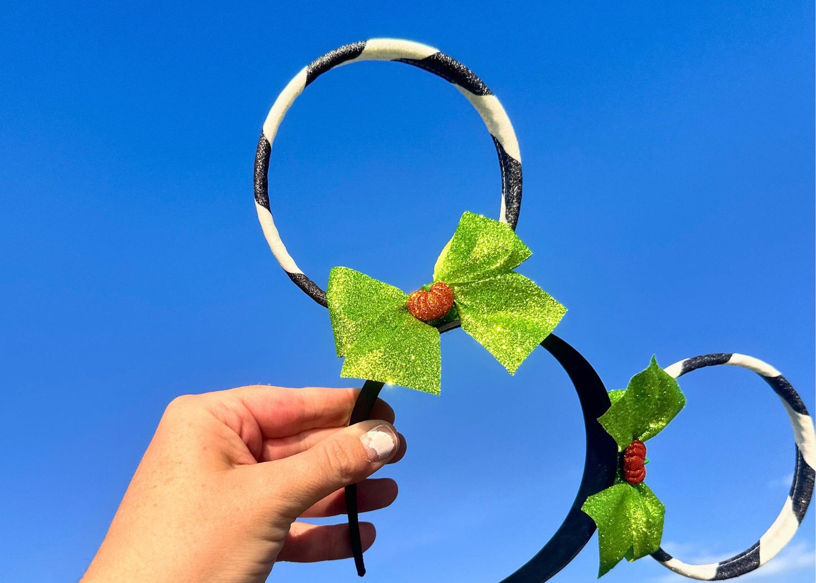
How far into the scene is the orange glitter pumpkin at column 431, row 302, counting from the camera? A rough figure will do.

0.29 metres

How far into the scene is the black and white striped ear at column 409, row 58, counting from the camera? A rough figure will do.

0.32 metres

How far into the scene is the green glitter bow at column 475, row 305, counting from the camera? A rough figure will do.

0.30 metres

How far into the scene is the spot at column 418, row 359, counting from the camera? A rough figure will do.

0.28 metres

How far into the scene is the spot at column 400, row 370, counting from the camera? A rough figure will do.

0.27 metres

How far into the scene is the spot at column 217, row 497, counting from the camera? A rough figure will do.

0.29 metres

